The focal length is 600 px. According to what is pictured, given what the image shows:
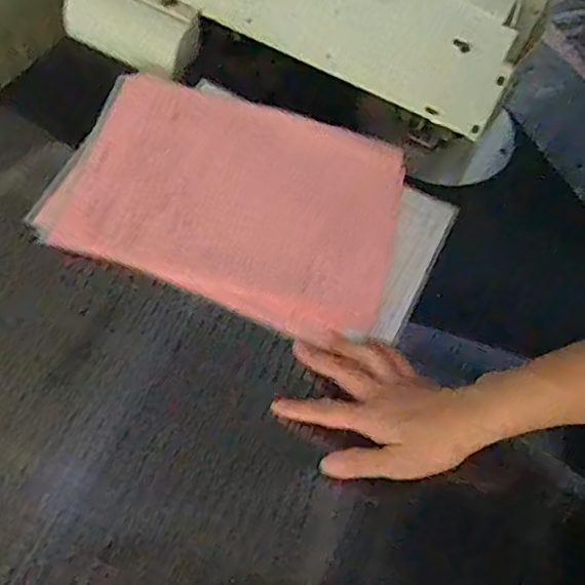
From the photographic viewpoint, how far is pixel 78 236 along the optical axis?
20.84 inches

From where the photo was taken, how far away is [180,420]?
0.478m

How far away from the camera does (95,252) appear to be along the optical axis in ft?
1.724

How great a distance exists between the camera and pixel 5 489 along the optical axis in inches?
16.96

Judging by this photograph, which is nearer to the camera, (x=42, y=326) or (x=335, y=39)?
(x=42, y=326)

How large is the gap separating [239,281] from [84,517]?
223 millimetres

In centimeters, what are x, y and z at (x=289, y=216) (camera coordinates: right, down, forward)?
(-0.2, -7.2, 57.0)

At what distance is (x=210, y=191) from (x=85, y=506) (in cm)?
29.4

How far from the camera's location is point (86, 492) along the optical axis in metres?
0.434

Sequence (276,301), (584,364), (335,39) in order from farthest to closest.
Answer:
(335,39) → (276,301) → (584,364)

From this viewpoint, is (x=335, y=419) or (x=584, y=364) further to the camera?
(x=335, y=419)

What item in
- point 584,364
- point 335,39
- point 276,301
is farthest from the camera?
point 335,39

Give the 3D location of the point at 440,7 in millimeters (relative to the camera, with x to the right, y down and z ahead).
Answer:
(124, -238, 504)

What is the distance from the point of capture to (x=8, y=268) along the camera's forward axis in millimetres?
516

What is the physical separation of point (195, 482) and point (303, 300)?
0.585 feet

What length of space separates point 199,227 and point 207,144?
92 mm

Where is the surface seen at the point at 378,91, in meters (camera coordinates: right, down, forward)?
(0.086, -0.202, 0.607)

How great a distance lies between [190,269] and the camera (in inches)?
20.93

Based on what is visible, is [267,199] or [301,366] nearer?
[301,366]

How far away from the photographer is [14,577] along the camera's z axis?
1.328 feet

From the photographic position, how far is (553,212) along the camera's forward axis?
63.6 cm

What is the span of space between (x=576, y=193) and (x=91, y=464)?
551mm

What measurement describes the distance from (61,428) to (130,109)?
0.319 meters
